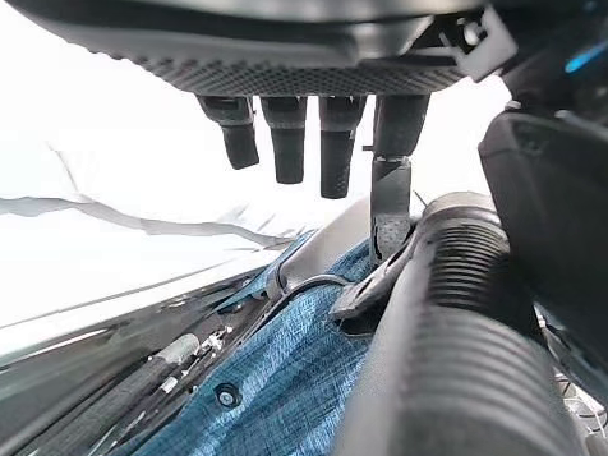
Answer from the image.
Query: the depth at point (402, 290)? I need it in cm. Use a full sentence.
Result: Point (402, 290) has a depth from the camera of 10cm.
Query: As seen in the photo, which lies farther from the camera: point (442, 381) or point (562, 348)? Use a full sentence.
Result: Between point (442, 381) and point (562, 348), the object deeper in the scene is point (562, 348).
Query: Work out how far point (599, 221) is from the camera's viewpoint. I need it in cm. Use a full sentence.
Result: Measured from the camera, point (599, 221) is 7cm away.
